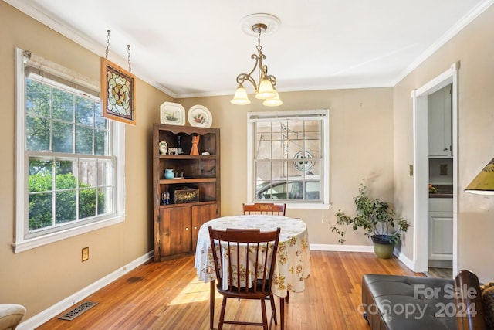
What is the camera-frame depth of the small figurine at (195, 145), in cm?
416.4
